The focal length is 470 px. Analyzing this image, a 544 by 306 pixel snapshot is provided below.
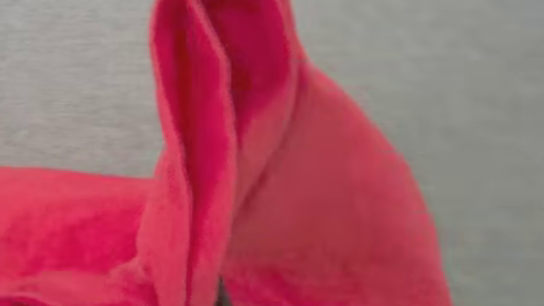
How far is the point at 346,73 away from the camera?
222 millimetres

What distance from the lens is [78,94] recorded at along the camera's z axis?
0.21 meters

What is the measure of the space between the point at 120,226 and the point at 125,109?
2.63 inches

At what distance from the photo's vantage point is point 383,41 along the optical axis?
0.23m

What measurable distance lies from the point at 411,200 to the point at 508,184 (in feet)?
0.15

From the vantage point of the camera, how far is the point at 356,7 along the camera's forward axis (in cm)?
24.0

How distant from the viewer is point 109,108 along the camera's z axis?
0.672 ft

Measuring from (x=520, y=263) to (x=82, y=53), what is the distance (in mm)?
203

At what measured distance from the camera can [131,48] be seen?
22.1cm

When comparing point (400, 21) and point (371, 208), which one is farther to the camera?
point (400, 21)

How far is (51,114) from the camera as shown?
20.2cm

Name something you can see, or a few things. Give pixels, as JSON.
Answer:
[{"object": "shirt", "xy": [332, 225]}]

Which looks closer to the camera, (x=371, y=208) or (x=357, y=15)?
(x=371, y=208)

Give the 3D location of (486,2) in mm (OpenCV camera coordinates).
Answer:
(96, -68, 244)

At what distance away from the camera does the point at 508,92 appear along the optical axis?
0.726ft

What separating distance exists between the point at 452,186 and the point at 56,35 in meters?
0.19

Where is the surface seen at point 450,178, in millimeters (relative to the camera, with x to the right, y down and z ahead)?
(67, 10, 200)
